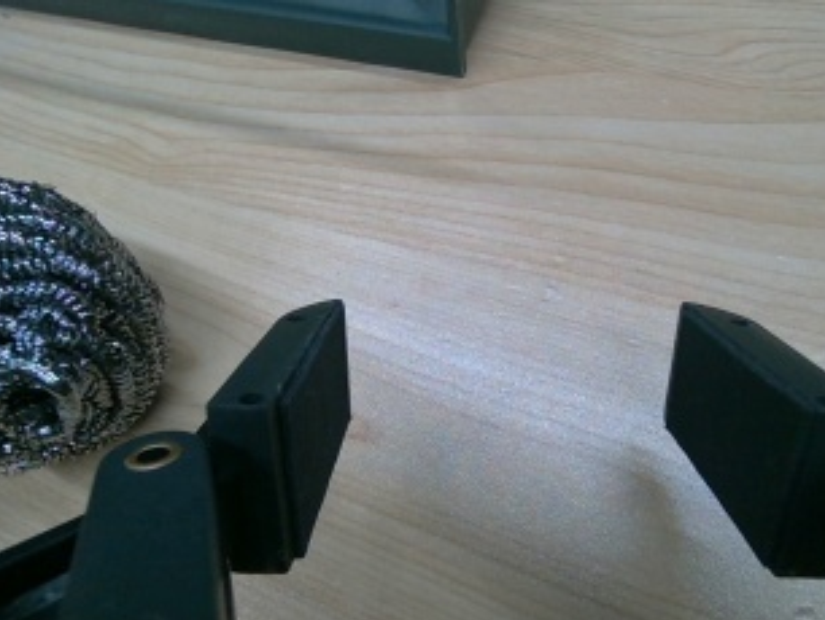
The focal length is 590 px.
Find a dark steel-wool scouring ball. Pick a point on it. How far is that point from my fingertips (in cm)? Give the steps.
Where the fingertips would meet: at (506, 357), depth ≈ 11.2 cm
Dark steel-wool scouring ball: at (31, 341), depth ≈ 9.9 cm
Ahead = object depth - fingertip depth = 9.9 - 11.2 = -1.3 cm
Right of the fingertips ≈ -8.2 cm
Down from the fingertips ≈ -0.3 cm
Total distance = √(ahead² + right² + down²) = √((-1.3)² + (-8.2)² + (-0.3)²) = 8.3 cm
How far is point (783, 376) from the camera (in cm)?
7.2
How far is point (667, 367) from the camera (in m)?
0.124
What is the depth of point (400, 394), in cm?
12.8
